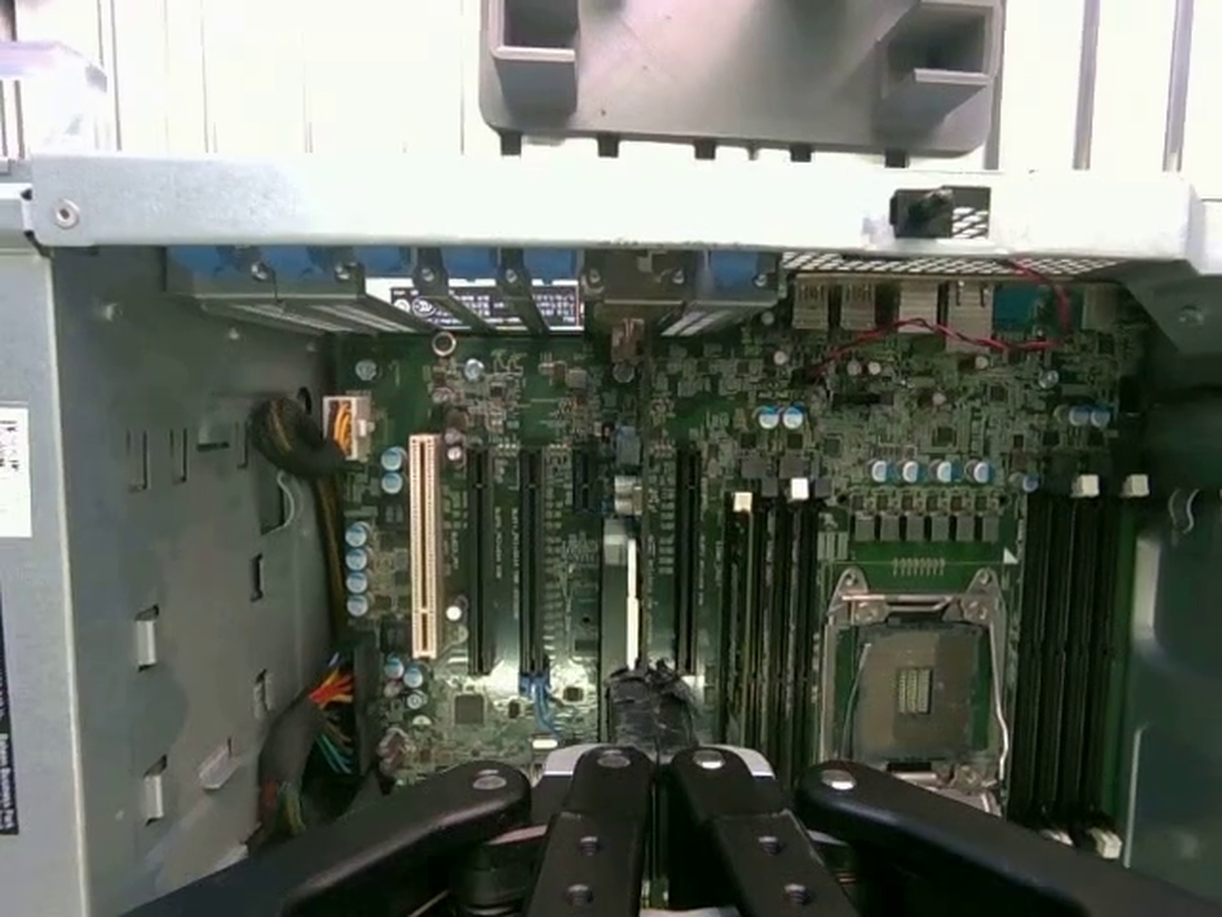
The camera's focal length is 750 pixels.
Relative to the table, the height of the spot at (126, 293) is 0.134 meters.
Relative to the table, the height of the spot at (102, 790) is 0.139 meters.
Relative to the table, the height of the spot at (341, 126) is 0.000 meters.
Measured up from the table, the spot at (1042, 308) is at 0.018 meters.
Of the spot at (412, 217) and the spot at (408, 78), the spot at (408, 78) is lower.
